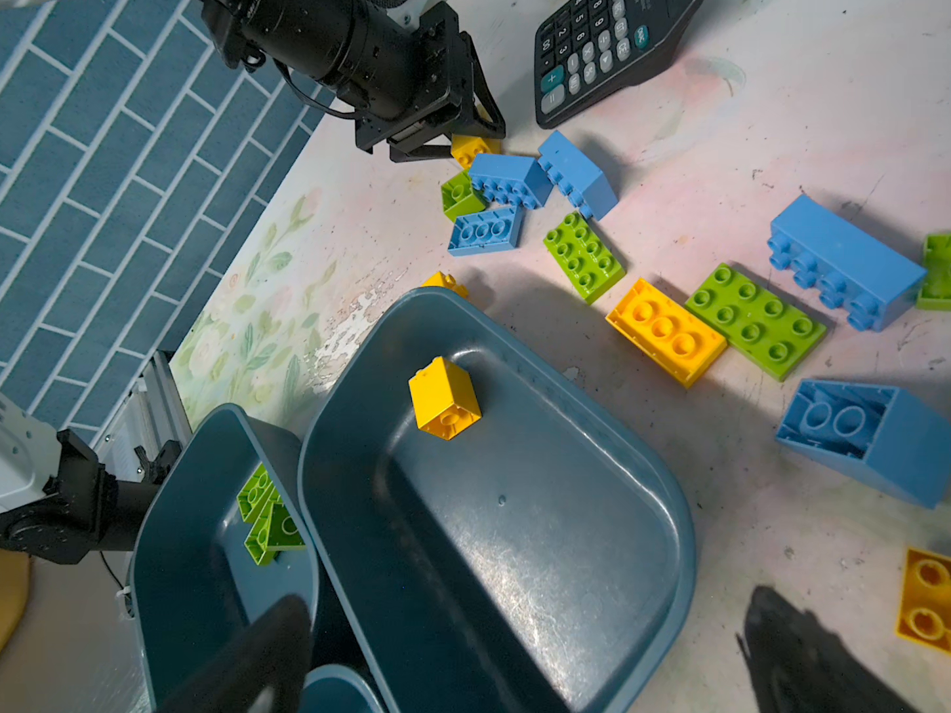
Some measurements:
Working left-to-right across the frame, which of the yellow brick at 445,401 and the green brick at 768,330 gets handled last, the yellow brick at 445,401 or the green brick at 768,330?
the green brick

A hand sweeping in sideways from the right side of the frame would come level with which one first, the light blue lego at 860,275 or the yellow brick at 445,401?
the light blue lego

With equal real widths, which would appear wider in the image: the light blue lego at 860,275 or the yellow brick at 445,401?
the light blue lego

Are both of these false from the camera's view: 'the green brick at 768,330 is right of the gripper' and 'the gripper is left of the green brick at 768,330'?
no

